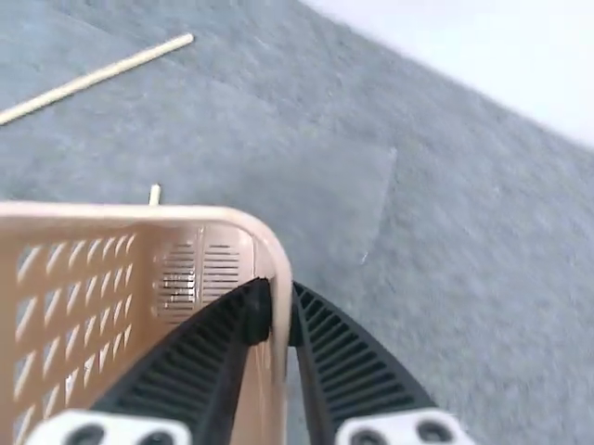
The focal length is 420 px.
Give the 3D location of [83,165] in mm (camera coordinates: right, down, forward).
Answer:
(-134, -35, 254)

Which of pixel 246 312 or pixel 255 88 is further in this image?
pixel 255 88

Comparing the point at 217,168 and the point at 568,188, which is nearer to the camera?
the point at 217,168

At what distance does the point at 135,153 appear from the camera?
0.267 m

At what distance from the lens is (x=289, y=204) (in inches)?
11.88

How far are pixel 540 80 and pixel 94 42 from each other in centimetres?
35.6

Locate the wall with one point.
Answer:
(111, 270)

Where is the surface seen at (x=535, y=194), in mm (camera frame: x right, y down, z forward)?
(217, -27, 398)

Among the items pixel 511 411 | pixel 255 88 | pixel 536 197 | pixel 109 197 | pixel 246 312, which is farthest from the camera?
pixel 536 197

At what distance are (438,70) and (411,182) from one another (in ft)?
0.362

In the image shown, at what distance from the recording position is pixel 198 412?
0.079 m

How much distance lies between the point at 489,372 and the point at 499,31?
10.82 inches

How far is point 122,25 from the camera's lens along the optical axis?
275 millimetres

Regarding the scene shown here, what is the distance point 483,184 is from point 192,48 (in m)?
0.266

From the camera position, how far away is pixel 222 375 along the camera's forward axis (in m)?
0.090

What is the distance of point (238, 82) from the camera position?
0.983 ft

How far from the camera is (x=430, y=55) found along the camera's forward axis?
36.7cm

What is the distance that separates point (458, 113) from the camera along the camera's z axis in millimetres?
376
